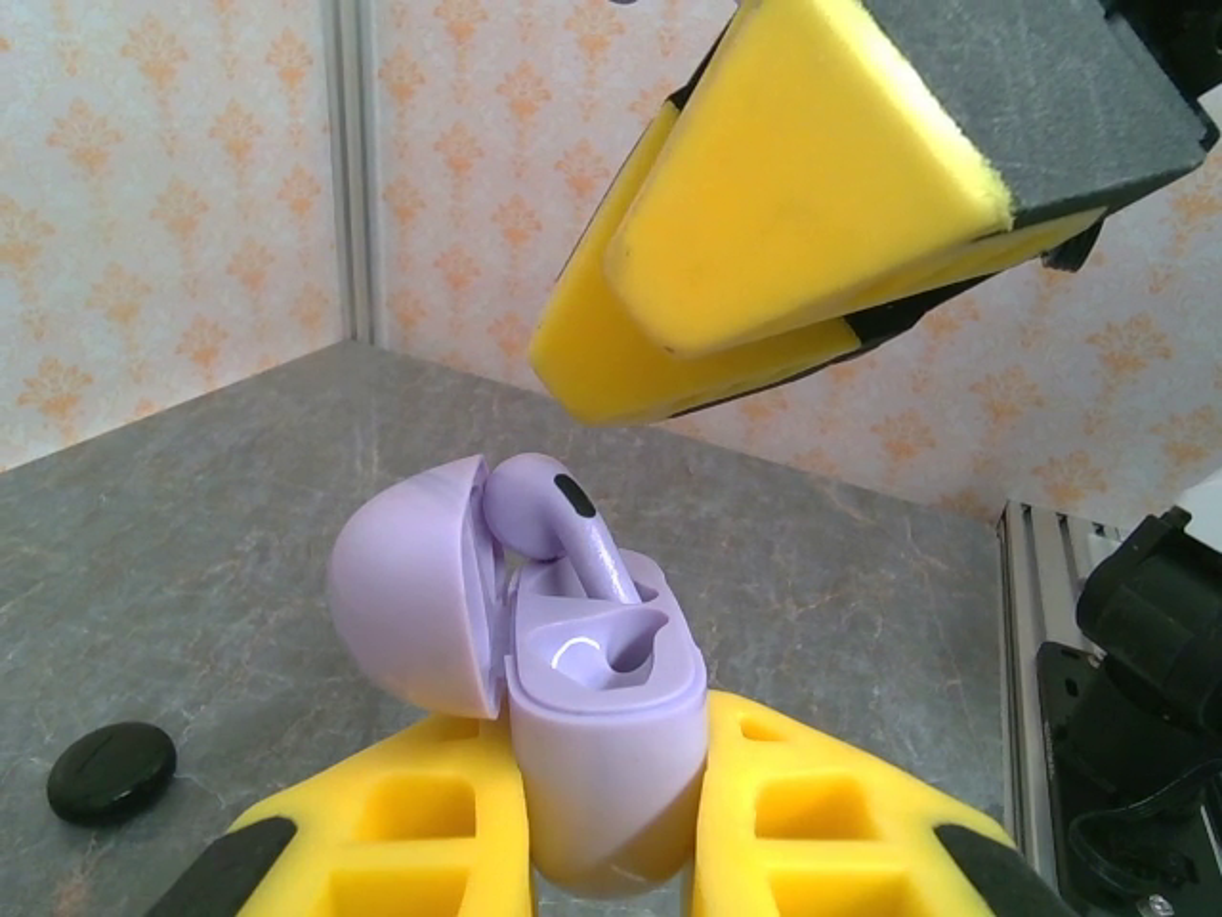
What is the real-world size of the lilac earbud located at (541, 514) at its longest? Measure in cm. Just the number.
2.0
